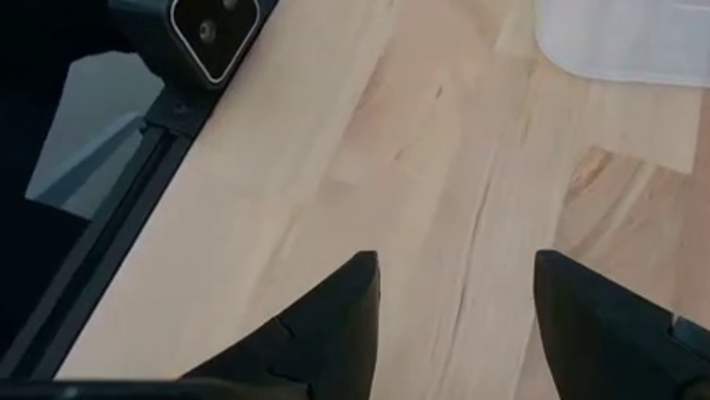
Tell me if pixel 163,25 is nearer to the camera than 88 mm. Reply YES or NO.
NO.
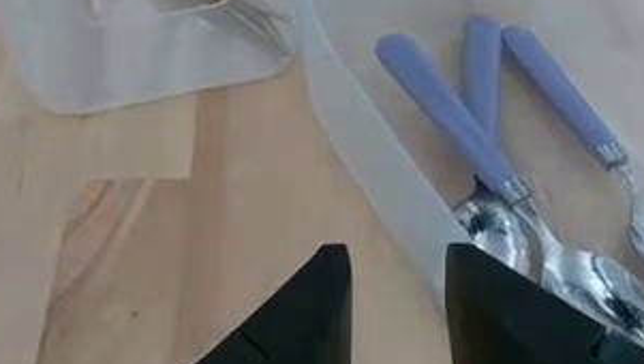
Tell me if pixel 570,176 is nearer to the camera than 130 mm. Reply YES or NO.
NO.
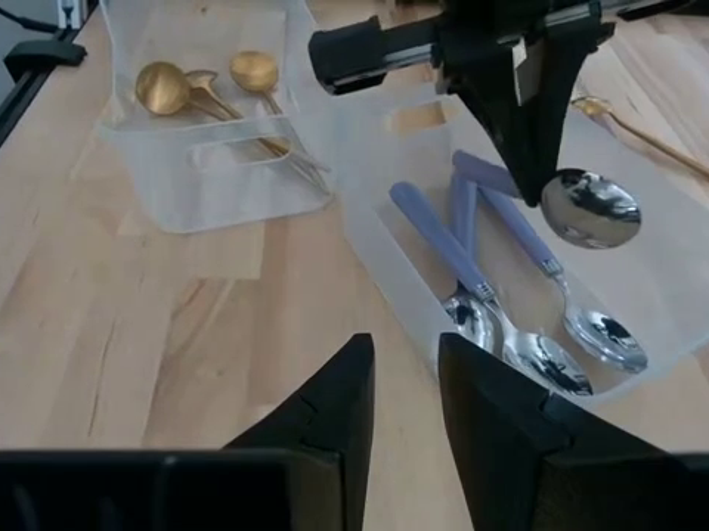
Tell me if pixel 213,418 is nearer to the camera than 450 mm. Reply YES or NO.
YES.
